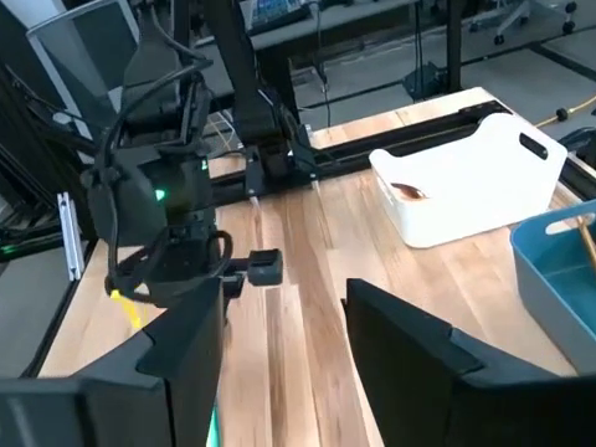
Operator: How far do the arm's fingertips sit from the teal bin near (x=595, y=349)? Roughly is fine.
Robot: About 0.31 m.
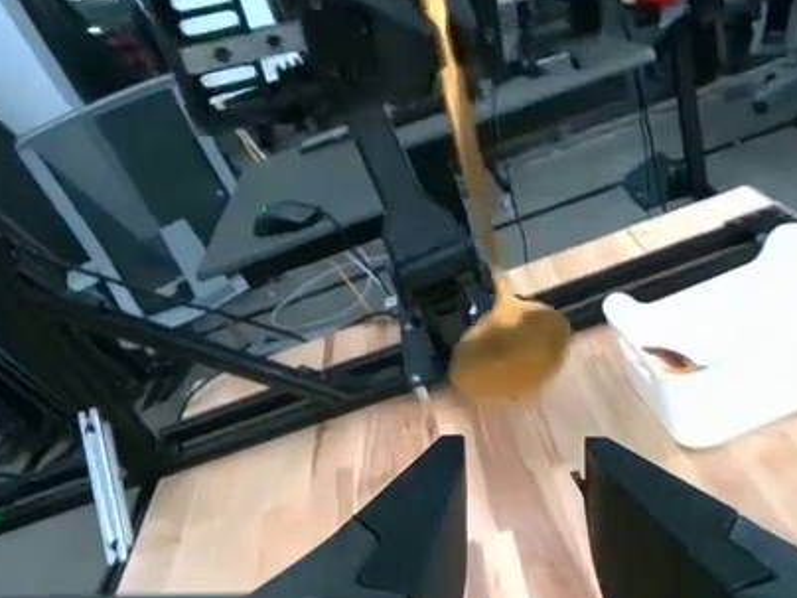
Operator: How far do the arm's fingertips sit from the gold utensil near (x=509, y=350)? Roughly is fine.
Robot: About 0.13 m.
